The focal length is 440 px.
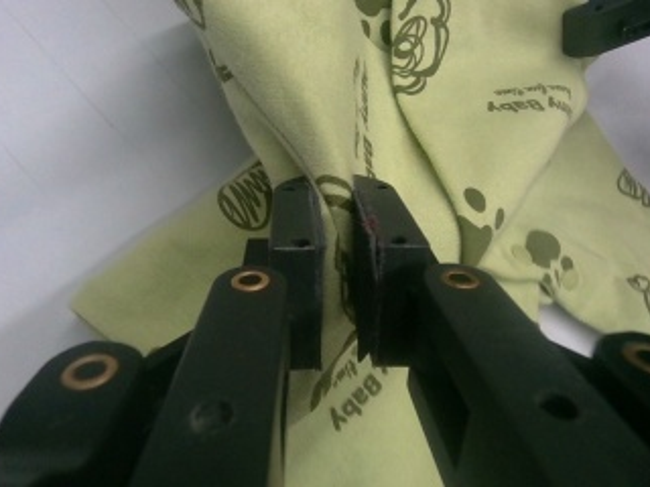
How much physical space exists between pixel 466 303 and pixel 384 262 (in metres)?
0.018

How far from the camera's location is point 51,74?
0.143m

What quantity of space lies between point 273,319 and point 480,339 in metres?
0.031

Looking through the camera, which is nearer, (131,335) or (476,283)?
(476,283)

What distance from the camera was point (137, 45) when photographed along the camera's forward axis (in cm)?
15.9

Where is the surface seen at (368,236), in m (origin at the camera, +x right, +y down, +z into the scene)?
(0.009, -0.001, 0.091)

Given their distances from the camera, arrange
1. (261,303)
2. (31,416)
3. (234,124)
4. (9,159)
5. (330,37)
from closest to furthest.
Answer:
(31,416), (261,303), (330,37), (9,159), (234,124)

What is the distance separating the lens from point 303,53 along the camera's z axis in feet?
0.340

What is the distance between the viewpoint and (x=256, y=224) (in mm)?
142

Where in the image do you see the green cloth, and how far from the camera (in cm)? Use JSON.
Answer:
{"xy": [340, 218], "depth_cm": 10.5}

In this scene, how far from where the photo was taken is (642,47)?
12.30 inches

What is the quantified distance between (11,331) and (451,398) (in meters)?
0.116

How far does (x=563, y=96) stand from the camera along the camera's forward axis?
181mm

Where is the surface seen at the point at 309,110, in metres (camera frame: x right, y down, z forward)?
(-0.004, -0.031, 0.102)

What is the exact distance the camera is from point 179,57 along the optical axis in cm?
16.5

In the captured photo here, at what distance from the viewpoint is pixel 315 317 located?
88 mm

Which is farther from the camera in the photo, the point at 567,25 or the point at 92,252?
the point at 567,25

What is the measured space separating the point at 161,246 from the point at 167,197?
0.075ft
